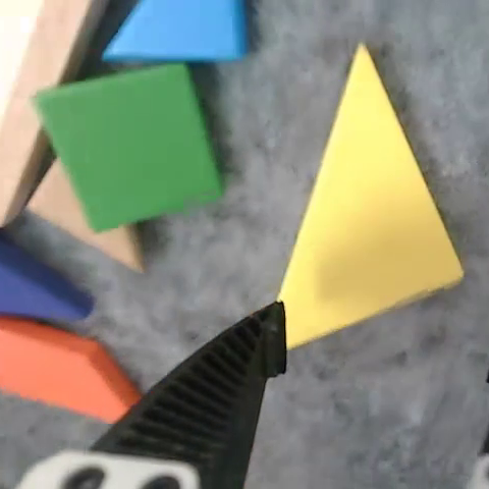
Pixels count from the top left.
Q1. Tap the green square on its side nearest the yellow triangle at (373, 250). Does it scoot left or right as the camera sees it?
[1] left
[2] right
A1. 1

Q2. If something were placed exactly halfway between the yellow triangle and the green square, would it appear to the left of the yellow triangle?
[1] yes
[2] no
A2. 1

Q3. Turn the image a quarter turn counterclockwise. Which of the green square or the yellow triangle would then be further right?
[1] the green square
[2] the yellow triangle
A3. 2

